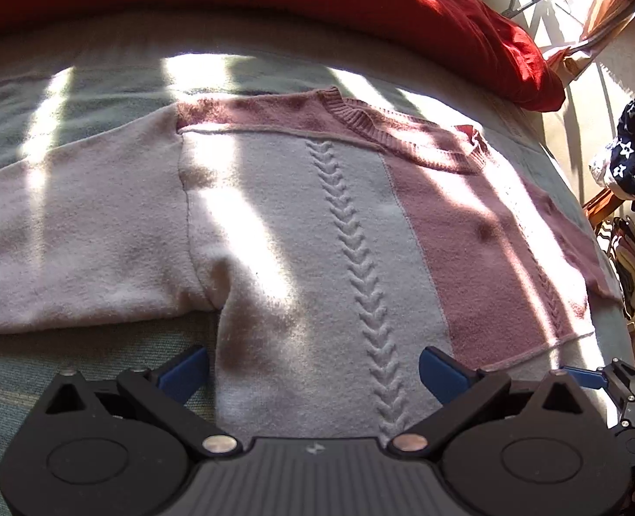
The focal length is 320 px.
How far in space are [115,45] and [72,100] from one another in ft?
0.368

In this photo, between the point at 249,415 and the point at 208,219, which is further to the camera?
the point at 208,219

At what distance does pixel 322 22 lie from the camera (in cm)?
40.8

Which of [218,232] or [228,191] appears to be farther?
[228,191]

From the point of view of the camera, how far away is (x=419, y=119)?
13.34 inches

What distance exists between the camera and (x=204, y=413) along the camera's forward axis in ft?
0.442

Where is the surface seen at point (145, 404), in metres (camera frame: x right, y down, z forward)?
(-0.044, 0.037, 0.069)

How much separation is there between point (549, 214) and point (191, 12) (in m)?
0.574

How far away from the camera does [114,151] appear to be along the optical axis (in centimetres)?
18.3

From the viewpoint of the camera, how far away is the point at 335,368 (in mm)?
165

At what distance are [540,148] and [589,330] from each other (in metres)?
0.448

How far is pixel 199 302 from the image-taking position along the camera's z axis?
151 mm

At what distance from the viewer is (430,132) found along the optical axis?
327 millimetres

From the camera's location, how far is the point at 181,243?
0.529 ft

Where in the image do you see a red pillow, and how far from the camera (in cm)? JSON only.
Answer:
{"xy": [470, 26], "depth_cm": 46.0}

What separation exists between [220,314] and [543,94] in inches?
34.74

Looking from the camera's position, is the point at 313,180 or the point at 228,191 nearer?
the point at 228,191

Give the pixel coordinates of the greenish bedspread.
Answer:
(32, 363)

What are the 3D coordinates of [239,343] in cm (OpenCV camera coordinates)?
(-3.7, 4.0, 14.5)

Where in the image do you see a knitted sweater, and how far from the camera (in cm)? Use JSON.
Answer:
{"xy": [284, 222], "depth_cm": 20.0}
